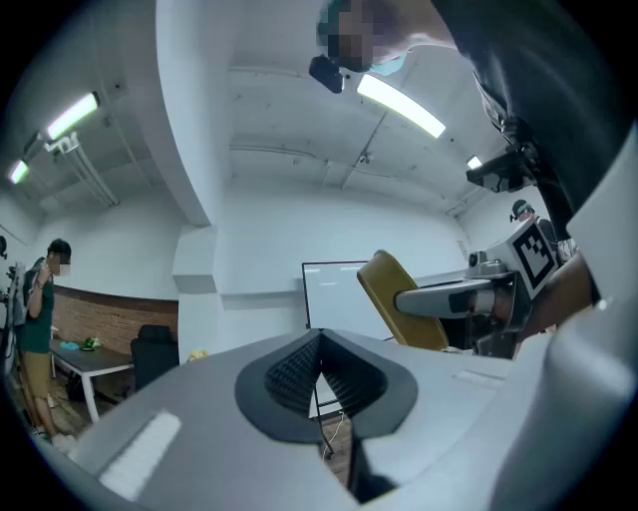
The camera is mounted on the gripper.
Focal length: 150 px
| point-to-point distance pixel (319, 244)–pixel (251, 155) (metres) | 1.40 |
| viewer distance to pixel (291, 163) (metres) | 1.77 |
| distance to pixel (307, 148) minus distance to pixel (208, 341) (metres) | 0.61 |
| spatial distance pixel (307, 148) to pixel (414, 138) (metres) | 1.44 |
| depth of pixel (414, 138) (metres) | 1.51 |
